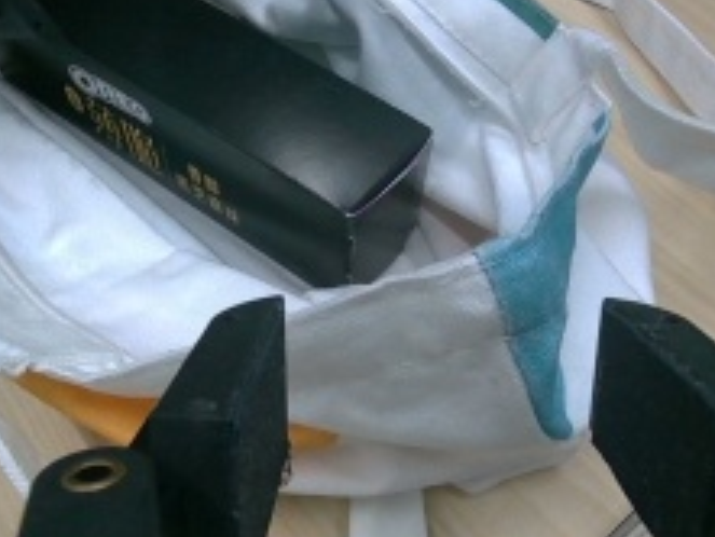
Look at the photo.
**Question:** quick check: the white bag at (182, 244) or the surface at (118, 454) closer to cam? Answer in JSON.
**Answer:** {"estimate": "surface at (118, 454)"}

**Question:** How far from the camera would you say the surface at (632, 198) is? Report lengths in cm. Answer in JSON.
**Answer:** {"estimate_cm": 24.1}

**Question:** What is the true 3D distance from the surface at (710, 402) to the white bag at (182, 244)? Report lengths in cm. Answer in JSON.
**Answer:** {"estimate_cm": 20.5}

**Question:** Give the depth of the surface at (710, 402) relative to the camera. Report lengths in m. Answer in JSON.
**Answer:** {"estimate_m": 0.071}

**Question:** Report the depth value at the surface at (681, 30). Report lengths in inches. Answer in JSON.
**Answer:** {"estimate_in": 13.6}

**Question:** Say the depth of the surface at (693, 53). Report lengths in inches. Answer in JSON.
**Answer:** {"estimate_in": 13.2}

